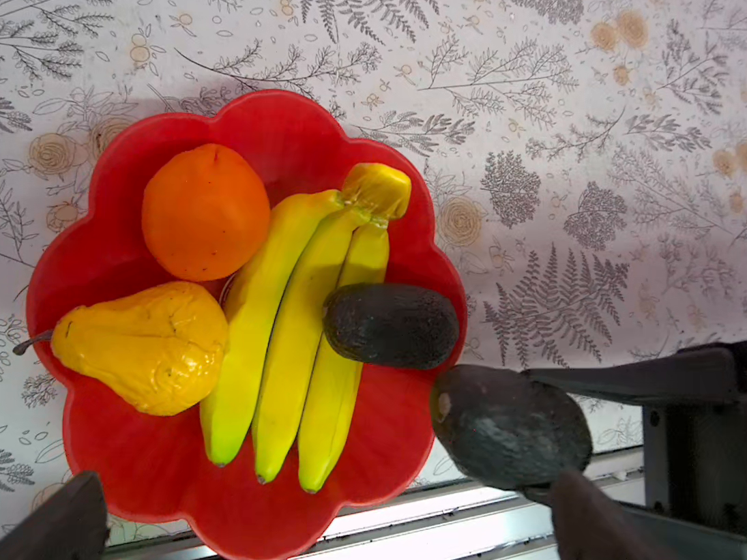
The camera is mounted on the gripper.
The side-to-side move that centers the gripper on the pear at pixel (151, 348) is 9.1 centimeters left.
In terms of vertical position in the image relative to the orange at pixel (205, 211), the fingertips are further down.
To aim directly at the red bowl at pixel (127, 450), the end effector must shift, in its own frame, down.
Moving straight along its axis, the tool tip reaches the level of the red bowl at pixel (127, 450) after 10.7 centimeters.
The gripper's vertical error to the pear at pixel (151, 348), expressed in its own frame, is 6.8 centimeters down.
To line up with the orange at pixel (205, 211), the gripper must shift left.
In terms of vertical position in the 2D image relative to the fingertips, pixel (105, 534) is further down.
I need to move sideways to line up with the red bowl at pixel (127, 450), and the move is 10.7 centimeters left.
